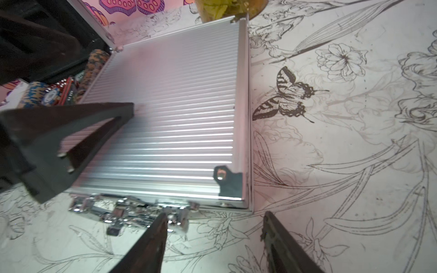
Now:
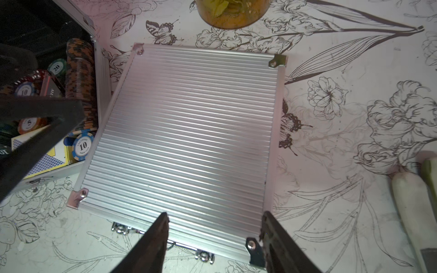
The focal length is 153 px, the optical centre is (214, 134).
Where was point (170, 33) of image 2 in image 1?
hidden
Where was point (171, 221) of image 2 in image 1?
[144, 179]
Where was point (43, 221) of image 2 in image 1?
[33, 215]
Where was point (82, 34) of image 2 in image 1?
[103, 47]
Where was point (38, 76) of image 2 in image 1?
[65, 83]
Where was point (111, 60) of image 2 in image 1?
hidden
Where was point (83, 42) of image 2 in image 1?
[103, 52]
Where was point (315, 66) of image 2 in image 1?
[321, 37]
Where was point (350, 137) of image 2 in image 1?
[384, 95]
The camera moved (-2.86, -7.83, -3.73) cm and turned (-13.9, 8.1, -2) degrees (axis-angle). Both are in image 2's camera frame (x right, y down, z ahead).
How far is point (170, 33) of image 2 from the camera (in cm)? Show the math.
Match in image 1: hidden, so can't triangulate
Estimated depth ≈ 29.8 cm
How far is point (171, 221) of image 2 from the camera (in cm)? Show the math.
Match in image 1: (144, 179)
Lens distortion: small, but non-square pixels can throw off triangulation
Estimated depth ≈ 15.2 cm
